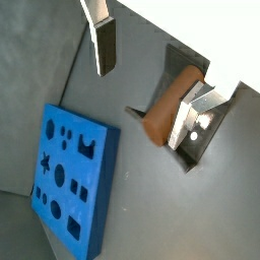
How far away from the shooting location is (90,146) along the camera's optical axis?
38.9 centimetres

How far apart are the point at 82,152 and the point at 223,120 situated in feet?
0.906

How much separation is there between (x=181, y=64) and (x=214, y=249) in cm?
22.9

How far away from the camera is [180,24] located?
7.2 cm

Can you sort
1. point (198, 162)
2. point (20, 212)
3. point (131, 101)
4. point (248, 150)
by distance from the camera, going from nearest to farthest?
point (248, 150) < point (198, 162) < point (131, 101) < point (20, 212)

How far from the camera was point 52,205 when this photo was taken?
1.337 ft

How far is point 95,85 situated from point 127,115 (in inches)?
4.42

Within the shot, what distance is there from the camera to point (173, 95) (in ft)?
0.733

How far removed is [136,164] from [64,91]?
28.3cm

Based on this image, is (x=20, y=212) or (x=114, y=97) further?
(x=20, y=212)

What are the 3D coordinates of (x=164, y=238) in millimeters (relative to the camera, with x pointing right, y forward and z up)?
(69, 294, -150)

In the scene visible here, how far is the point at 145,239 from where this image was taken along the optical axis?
314mm

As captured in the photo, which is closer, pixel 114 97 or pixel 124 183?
pixel 124 183

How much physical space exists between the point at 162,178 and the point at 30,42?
16.19 inches

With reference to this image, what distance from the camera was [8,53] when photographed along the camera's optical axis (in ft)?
1.335

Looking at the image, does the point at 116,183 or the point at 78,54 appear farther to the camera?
the point at 78,54

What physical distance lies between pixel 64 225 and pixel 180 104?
14.46 inches

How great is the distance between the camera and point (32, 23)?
395 millimetres

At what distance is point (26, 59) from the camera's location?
0.418m

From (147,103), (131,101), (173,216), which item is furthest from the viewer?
(131,101)

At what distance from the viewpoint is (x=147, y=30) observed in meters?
0.327

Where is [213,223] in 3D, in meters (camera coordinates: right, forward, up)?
(0.139, 0.252, -0.111)

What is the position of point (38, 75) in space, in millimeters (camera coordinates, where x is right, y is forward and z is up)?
(-245, 435, 115)
